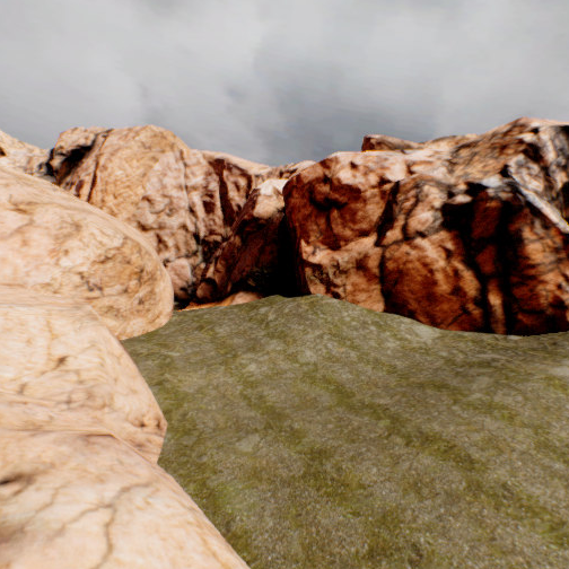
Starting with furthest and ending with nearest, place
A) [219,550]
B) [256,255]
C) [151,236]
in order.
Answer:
[151,236] → [256,255] → [219,550]

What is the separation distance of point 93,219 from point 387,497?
22.6m

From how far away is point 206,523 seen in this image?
309 inches

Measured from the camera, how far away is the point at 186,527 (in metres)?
6.88

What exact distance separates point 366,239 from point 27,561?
23.0 metres

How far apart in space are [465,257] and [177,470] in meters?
19.1

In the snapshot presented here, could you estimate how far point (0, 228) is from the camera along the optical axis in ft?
69.8

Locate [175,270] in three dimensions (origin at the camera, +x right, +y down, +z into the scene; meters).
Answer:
(-15.07, -1.77, 52.57)

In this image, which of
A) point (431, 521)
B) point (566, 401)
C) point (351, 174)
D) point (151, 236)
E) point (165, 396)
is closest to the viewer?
point (431, 521)

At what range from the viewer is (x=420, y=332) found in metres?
21.2

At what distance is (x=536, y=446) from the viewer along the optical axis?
979 centimetres

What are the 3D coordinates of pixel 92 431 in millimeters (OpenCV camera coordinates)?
(-4471, 3481, 8626)

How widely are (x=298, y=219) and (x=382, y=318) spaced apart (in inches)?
444

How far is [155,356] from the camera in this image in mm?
18999

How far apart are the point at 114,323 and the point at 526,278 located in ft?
77.7

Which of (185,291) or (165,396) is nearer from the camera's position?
(165,396)

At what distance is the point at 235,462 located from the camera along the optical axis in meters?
10.7

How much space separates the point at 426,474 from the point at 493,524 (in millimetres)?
1960

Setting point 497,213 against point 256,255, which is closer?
point 497,213

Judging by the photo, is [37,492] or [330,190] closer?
[37,492]

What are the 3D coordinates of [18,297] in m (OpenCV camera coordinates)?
(-10.20, 0.58, 14.90)

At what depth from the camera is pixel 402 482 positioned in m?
8.91

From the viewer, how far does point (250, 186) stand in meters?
49.9
